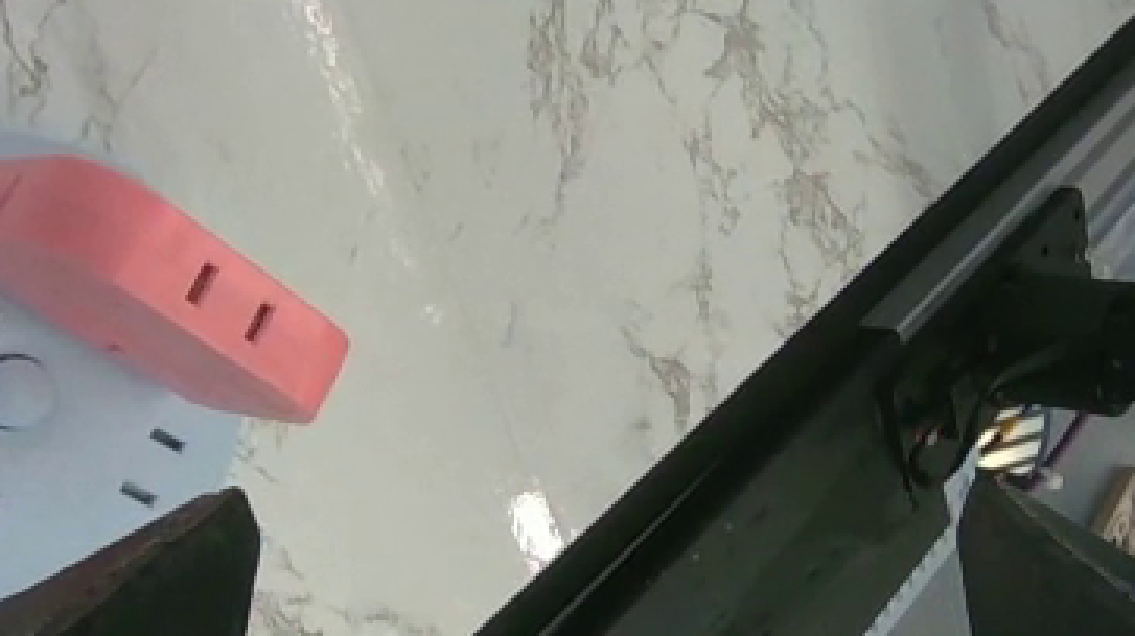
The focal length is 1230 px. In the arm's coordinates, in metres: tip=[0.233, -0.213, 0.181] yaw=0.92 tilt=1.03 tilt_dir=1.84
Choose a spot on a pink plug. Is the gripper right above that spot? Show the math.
Pink plug: pixel (86, 245)
Spot straight below the gripper: (106, 389)
Gap right in the image ≈ -0.025 m
Gap up in the image ≈ 0.031 m
Image right, in the arm's axes = (cos(yaw), sin(yaw)) = (cos(0.92), sin(0.92)) = (0.606, 0.796)
Image up, in the arm's axes = (-sin(yaw), cos(yaw)) = (-0.796, 0.606)
Move = gap right × image right + gap up × image up = -0.025 × (0.606, 0.796) + 0.031 × (-0.796, 0.606) = (-0.040, -0.001) m
Target = tip + move = (0.233, -0.213) + (-0.040, -0.001) = (0.193, -0.214) m
Distance to move = √((-0.040)² + (-0.001)²) = 0.040 m
Lined up (within 0.02 m)? 0.040 ≥ 0.02, so no
